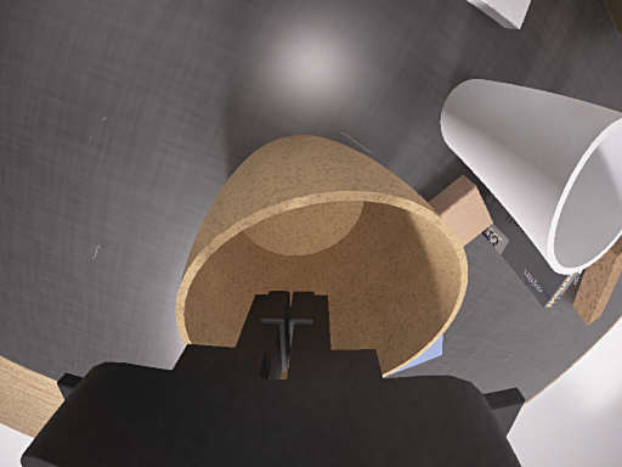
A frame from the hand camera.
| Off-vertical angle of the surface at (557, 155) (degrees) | 6 |
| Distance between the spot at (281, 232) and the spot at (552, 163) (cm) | 14.2 |
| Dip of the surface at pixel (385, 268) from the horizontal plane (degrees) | 80 |
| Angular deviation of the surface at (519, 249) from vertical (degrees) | 0 |
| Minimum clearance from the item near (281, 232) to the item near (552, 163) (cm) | 2.9 |
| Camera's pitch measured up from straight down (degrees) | 36 |
